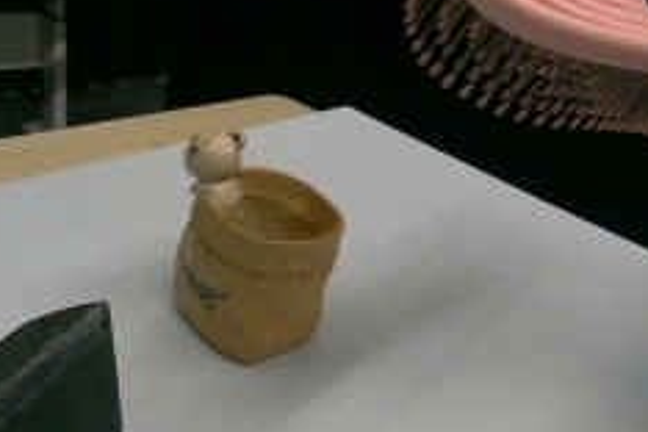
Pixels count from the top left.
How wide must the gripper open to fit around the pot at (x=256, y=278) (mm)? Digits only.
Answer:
79
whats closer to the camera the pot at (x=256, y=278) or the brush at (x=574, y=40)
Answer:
brush
